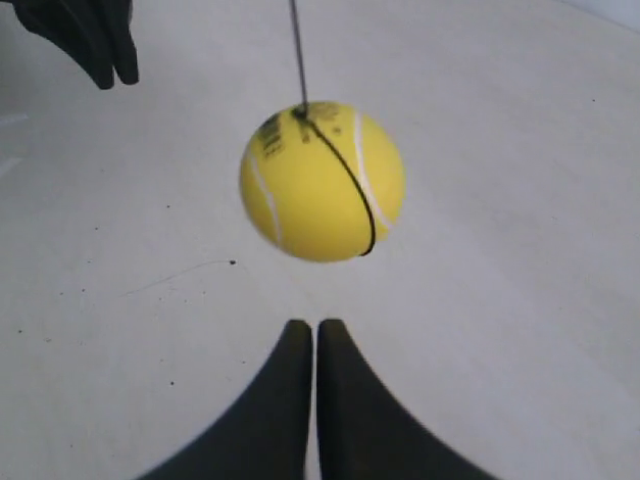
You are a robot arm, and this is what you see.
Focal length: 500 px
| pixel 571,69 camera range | 429 mm |
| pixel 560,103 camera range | 397 mm |
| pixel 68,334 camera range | 285 mm |
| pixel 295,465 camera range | 64 mm |
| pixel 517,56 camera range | 453 mm |
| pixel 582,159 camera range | 349 mm |
